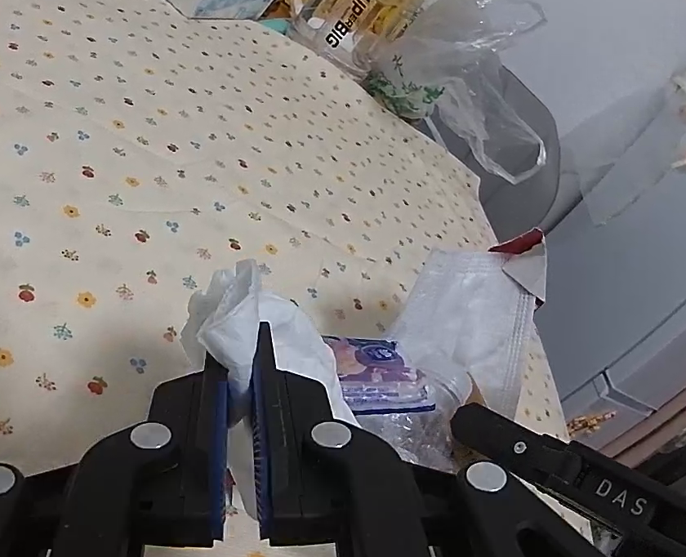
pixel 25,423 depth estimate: 14 cm
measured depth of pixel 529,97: 113 cm
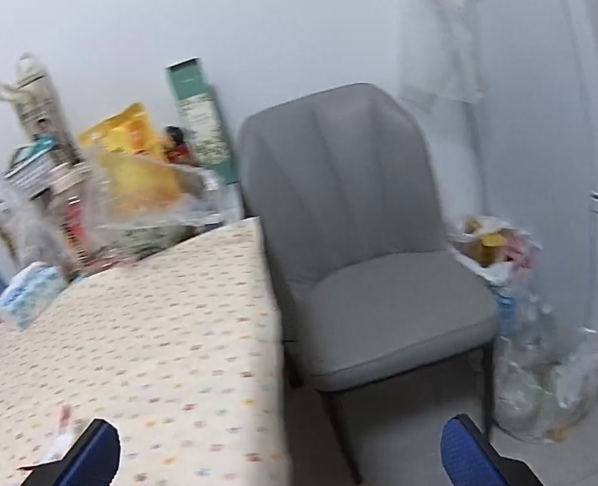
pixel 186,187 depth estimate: 66 cm
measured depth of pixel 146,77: 101 cm
